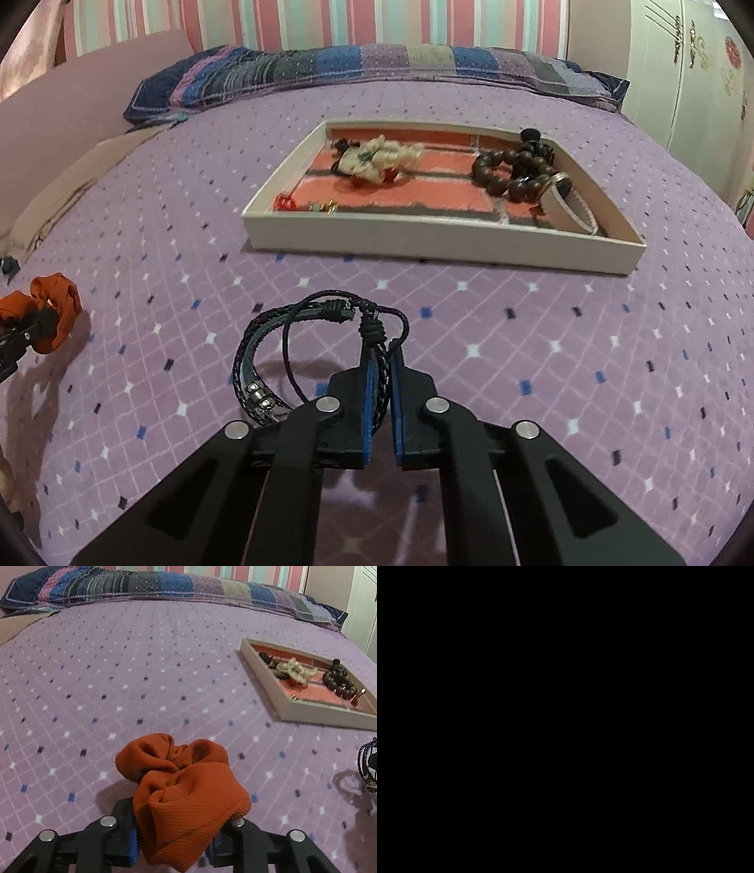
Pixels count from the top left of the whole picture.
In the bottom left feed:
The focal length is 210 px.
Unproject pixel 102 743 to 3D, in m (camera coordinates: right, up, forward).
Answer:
(-0.089, -0.024, 0.199)

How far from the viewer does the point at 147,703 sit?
26.1 centimetres

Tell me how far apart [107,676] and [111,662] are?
0.05 metres

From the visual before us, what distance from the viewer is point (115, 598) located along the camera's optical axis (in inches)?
33.45

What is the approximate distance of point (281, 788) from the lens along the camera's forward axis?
0.18 meters

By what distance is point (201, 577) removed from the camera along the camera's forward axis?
0.93 metres

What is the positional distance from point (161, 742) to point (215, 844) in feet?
0.24

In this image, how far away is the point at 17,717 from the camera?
0.21m

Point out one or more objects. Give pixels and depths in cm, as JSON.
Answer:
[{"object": "orange scrunchie", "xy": [182, 796], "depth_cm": 8.1}]

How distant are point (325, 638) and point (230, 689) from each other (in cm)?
90.0

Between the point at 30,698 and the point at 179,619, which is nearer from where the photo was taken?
the point at 30,698

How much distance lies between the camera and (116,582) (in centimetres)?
84.6

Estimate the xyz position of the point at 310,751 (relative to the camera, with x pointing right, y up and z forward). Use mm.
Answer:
(158, -39, 229)

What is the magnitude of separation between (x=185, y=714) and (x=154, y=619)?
1.527 ft

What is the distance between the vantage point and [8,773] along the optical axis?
147 millimetres

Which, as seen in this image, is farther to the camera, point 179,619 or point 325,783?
point 179,619

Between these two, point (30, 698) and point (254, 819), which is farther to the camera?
point (30, 698)

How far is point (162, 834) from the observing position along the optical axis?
6.9 centimetres
